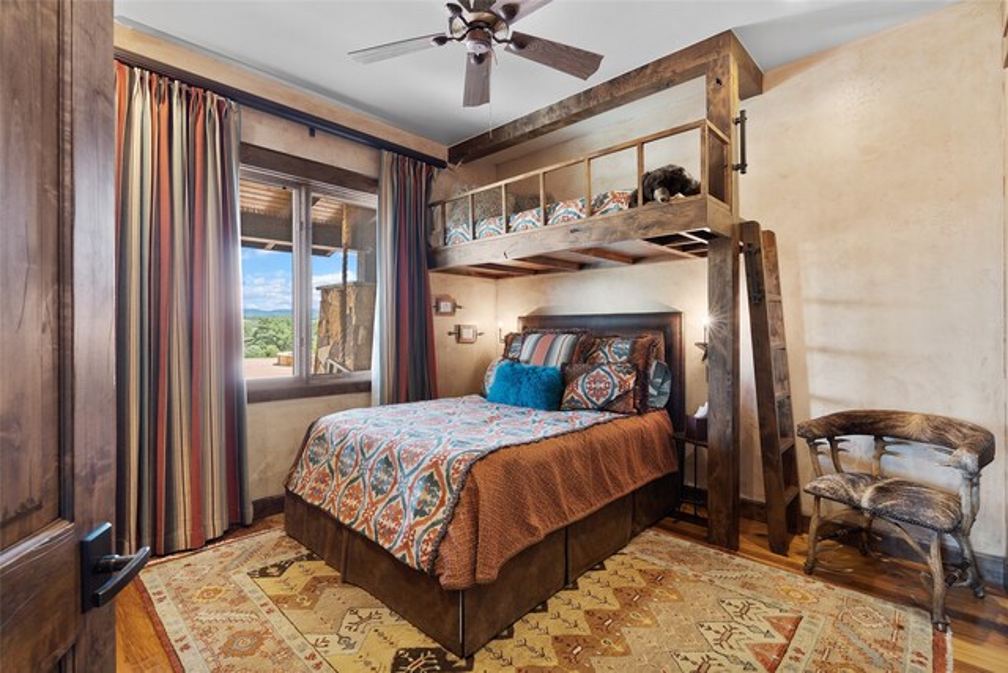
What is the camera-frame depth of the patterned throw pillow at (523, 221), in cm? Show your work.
Edges: (507, 225), (541, 216)
True size across the line of sight ≈ 25.0 cm
Size in the image = √((541 - 507)² + (225 - 216)²) = 35 px
Focal length ≈ 470 px
Depth = focal length × true size / size in the image = 470 × 25.0 / 35 = 335.7 cm
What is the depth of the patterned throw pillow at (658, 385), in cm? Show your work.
Edges: (661, 361), (658, 409)
True size across the line of sight ≈ 34.0 cm
Size in the image = √((661 - 658)² + (409 - 361)²) = 48 px
Depth = focal length × true size / size in the image = 470 × 34.0 / 48 = 332.9 cm
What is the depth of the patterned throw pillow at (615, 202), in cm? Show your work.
Edges: (591, 203), (632, 194)
True size across the line of sight ≈ 26.6 cm
Size in the image = √((632 - 591)² + (203 - 194)²) = 42 px
Depth = focal length × true size / size in the image = 470 × 26.6 / 42 = 297.7 cm
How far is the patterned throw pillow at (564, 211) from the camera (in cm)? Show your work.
Edges: (546, 215), (585, 207)
True size across the line of sight ≈ 26.6 cm
Size in the image = √((585 - 546)² + (215 - 207)²) = 40 px
Depth = focal length × true size / size in the image = 470 × 26.6 / 40 = 312.6 cm
